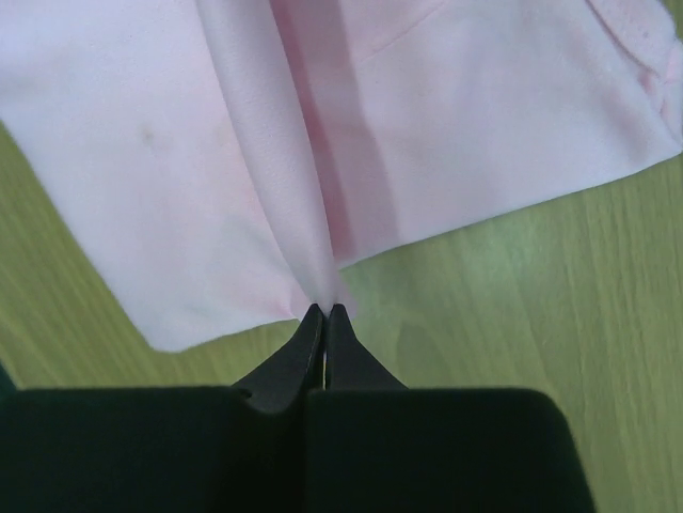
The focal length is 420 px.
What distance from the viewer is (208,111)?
0.18m

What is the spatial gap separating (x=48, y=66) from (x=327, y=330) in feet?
0.56

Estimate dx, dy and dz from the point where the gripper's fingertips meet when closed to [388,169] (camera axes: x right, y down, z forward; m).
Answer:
(0.024, -0.056, 0.024)

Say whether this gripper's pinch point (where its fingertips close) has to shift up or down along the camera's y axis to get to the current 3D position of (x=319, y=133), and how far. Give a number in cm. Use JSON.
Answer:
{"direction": "up", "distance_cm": 7.0}

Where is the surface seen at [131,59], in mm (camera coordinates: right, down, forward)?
(-88, -83, 174)

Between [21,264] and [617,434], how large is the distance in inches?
12.89

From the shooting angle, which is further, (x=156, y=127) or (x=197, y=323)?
(x=197, y=323)

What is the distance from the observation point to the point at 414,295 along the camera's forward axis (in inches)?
7.85

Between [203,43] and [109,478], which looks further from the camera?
[203,43]

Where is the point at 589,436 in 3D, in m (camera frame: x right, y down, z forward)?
(0.126, 0.091, 0.214)

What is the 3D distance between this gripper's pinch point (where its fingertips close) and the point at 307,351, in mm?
48

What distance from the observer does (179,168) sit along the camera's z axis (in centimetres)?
19.0

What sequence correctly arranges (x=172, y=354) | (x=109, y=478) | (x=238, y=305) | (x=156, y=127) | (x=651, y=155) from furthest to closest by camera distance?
(x=172, y=354), (x=238, y=305), (x=156, y=127), (x=651, y=155), (x=109, y=478)

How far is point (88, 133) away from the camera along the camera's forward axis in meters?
0.19

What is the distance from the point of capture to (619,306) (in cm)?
18.6

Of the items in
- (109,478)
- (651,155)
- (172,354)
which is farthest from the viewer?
(172,354)

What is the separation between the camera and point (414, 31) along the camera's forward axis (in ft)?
0.50

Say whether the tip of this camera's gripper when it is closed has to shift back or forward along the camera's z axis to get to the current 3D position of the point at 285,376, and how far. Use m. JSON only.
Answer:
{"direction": "back", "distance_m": 0.064}

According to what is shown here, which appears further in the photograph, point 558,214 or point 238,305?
point 238,305

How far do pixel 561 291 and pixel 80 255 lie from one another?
0.24 meters

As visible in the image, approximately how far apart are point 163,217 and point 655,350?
0.775 feet

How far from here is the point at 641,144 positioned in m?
0.16

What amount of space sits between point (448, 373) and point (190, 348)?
0.457 ft

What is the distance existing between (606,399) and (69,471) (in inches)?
9.25

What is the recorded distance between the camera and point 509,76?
155mm

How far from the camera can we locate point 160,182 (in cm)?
19.4

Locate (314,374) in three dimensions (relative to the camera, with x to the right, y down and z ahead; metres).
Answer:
(-0.006, 0.024, 0.087)
